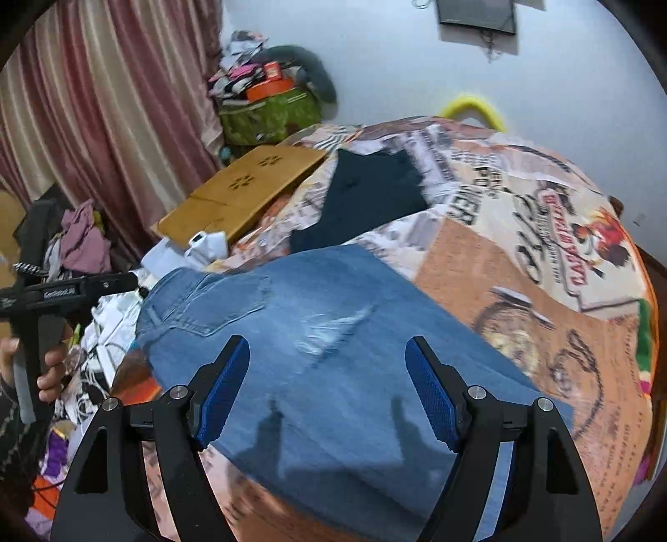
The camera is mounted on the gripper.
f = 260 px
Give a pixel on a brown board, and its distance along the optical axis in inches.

(246, 191), 27.1 inches

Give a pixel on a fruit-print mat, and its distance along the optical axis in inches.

no fruit-print mat visible

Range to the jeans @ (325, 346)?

8.3 inches

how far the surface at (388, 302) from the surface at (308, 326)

3.2 inches

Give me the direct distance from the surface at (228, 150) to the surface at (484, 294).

73.1 inches

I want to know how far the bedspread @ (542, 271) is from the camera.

11.8 inches

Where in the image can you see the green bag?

(267, 116)

